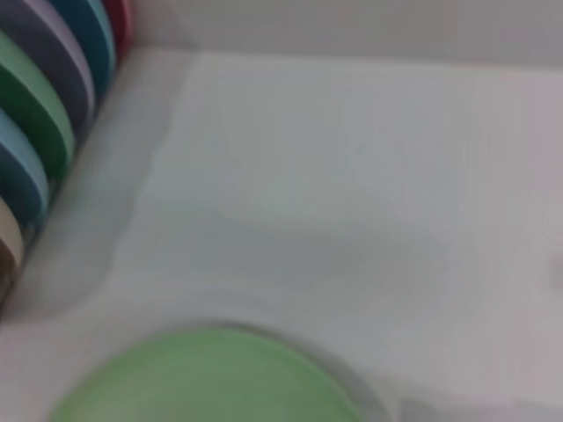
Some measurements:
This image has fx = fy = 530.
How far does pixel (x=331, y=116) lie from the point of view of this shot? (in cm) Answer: Pixel (x=331, y=116) sits about 42.4 cm away.
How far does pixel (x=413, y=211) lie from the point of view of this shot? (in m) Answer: I'd estimate 0.368 m.
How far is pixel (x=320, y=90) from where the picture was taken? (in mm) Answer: About 439 mm from the camera.
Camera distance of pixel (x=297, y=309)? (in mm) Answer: Its depth is about 346 mm.
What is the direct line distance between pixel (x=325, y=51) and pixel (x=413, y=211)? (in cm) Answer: Straight line: 16.1 cm.
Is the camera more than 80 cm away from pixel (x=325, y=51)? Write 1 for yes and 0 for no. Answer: 0
